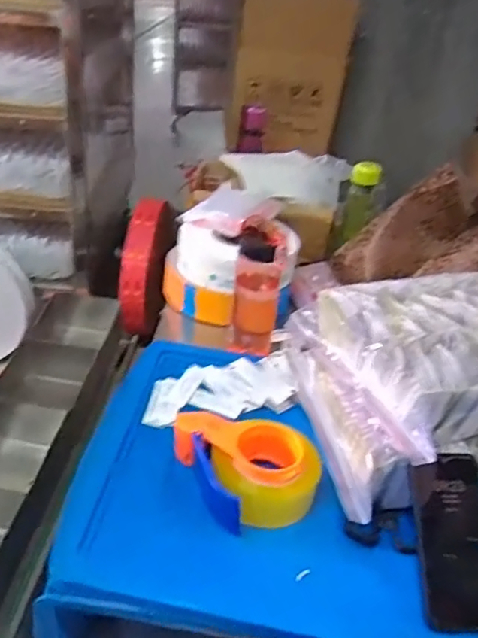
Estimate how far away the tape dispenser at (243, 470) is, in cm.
67.7
